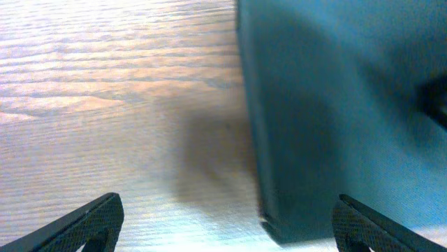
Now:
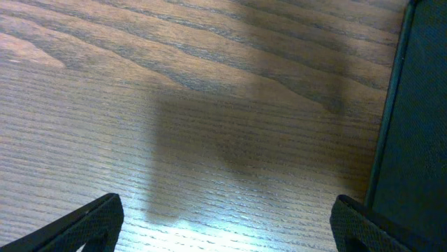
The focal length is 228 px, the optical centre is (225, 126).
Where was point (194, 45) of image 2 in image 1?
[40, 91]
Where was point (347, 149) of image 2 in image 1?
[143, 121]
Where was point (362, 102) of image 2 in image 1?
[146, 91]
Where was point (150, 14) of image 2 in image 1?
[10, 82]
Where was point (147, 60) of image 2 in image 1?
[11, 109]
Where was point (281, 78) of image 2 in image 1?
[95, 93]
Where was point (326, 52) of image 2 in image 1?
[119, 71]
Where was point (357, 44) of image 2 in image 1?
[136, 60]
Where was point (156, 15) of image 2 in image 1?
[14, 82]
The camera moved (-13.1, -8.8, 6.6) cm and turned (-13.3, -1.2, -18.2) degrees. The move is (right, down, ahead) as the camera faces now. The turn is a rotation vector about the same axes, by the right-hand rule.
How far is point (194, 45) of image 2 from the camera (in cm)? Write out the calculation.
In image 1: (40, 91)
Lens distortion: small
Without the rotation = (40, 91) rotated by (13.3, 1.2, 18.2) degrees = (61, -26)
Shift in x = 61 − 194 = -133 px
Pixels from centre = 61 − 225 = -164 px
Depth = (focal length × move right − pixels from centre × move ahead) ÷ shift = (228 × (-13.1) − (-164) × 6.6) ÷ (-133) = (-2986.8 − (-1082.4)) ÷ (-133) = -1904.4 ÷ (-133) = 14.3 cm
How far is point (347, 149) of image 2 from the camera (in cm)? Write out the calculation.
In image 1: (143, 121)
Lens distortion: small
Without the rotation = (143, 121) rotated by (13.3, 1.2, 18.2) degrees = (159, 42)
Shift in x = 159 − 347 = -188 px
Pixels from centre = 159 − 225 = -66 px
Depth = (focal length × move right − pixels from centre × move ahead) ÷ shift = (228 × (-13.1) − (-66) × 6.6) ÷ (-188) = (-2986.8 − (-435.6)) ÷ (-188) = -2551.2 ÷ (-188) = 13.6 cm
